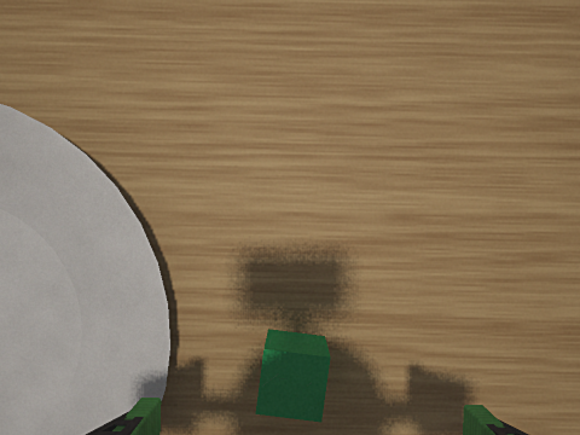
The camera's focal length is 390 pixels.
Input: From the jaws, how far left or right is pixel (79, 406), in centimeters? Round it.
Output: 12 centimeters to the left
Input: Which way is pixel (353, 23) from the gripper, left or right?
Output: Right
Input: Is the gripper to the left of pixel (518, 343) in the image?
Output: Yes
